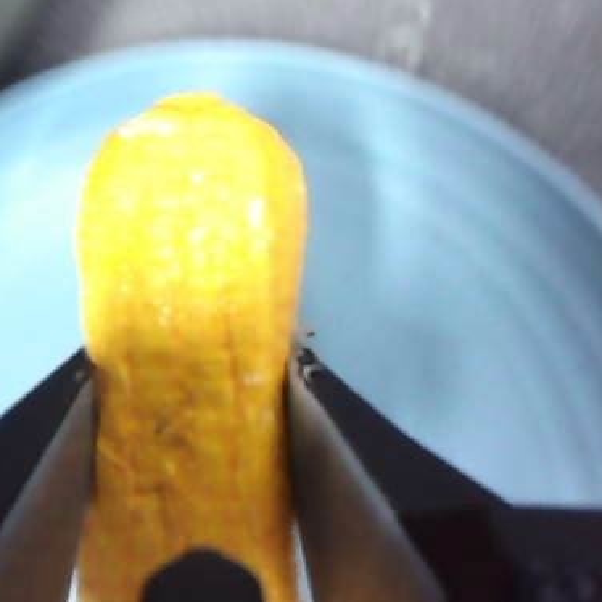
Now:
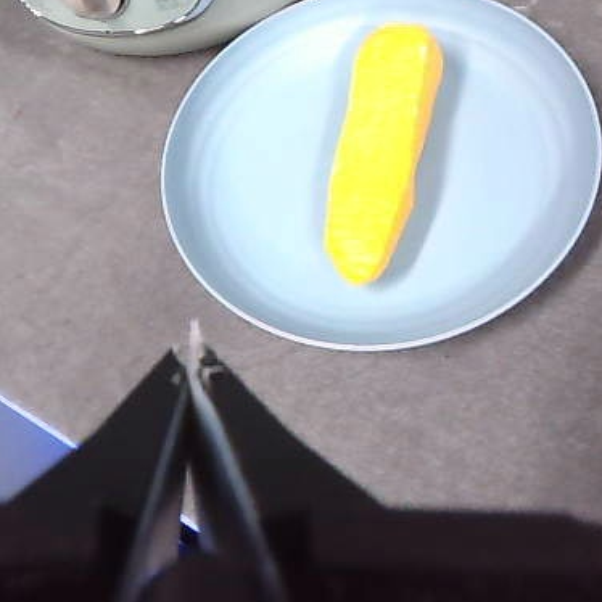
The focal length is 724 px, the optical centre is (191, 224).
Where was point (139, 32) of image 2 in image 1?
out of view
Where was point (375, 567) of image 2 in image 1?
on the gripper
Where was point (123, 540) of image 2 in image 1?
on the gripper
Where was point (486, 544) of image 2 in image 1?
on the gripper
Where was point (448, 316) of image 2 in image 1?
out of view
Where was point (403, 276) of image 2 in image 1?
out of view
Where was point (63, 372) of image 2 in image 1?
out of view
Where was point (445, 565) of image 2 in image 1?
on the gripper
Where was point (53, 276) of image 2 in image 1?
out of view
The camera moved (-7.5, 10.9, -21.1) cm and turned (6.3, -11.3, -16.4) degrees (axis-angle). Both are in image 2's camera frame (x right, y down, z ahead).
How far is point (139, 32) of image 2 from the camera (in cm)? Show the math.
Same point in image 1: out of view, so can't triangulate
Estimated depth ≈ 38.7 cm
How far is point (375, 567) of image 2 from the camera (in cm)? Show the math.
Same point in image 1: it moves with the camera, so can't triangulate
Estimated depth ≈ 5.3 cm
